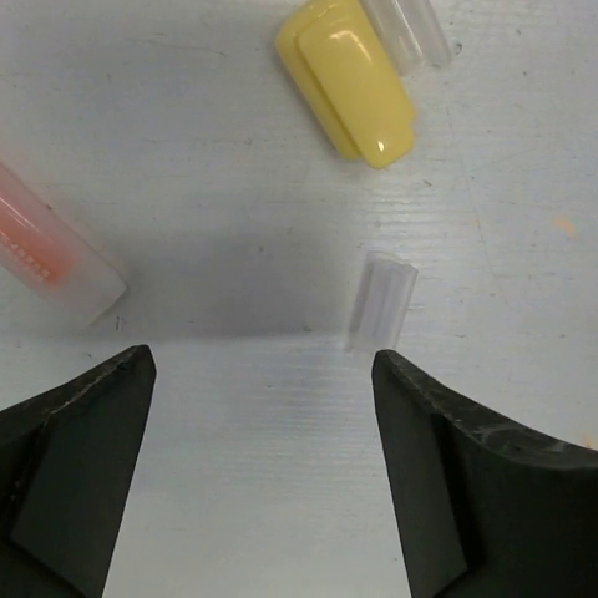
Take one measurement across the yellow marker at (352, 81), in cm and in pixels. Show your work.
True size ≈ 2.3 cm
Opposite edges: (310, 104), (390, 61)
Size in the image = √((390 − 310)² + (104 − 61)²) = 91 px
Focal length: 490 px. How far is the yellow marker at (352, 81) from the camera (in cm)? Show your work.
Depth = focal length × true size / size in the image = 490 × 2.3 / 91 = 12.4 cm
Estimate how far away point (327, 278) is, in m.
0.168
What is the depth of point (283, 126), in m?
0.145
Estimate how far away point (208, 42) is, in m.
0.135
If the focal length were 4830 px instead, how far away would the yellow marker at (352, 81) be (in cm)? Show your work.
Depth = focal length × true size / size in the image = 4830 × 2.3 / 91 = 122.1 cm
